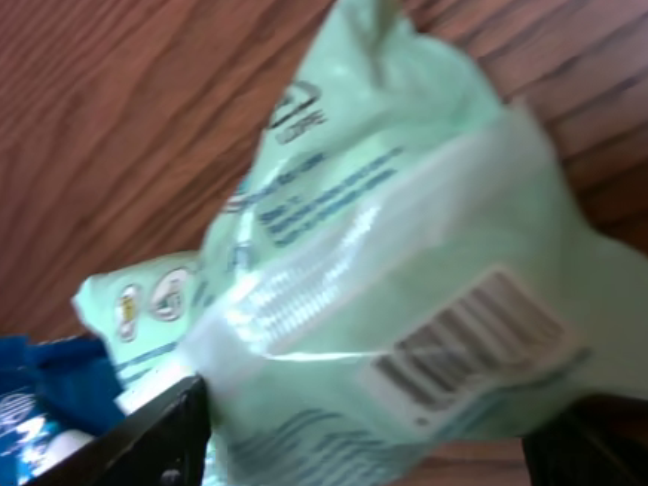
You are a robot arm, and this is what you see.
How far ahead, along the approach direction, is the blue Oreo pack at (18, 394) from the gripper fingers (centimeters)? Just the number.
2.0
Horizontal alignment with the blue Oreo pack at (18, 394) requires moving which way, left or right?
left
